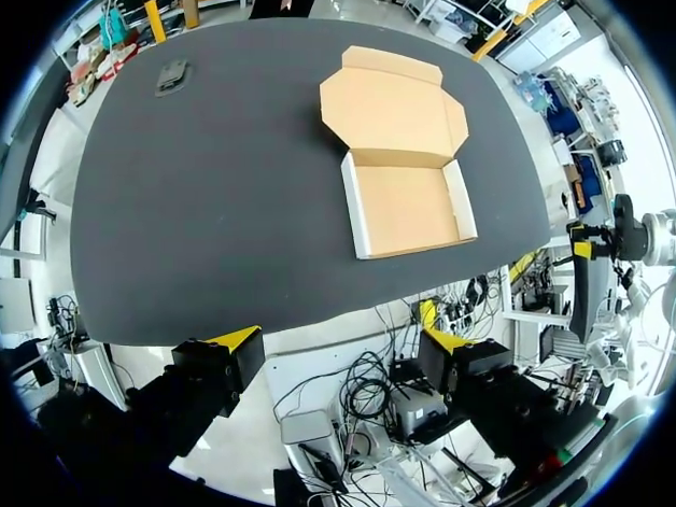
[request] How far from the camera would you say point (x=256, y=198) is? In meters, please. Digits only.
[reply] 0.285
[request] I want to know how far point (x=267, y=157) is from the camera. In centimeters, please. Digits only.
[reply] 29.2
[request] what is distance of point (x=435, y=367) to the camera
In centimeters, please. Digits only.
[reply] 8.4
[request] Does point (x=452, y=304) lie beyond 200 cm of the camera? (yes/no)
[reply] no
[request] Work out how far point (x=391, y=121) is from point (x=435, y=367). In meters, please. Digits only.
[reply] 0.313
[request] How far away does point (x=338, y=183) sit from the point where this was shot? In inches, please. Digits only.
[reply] 12.3
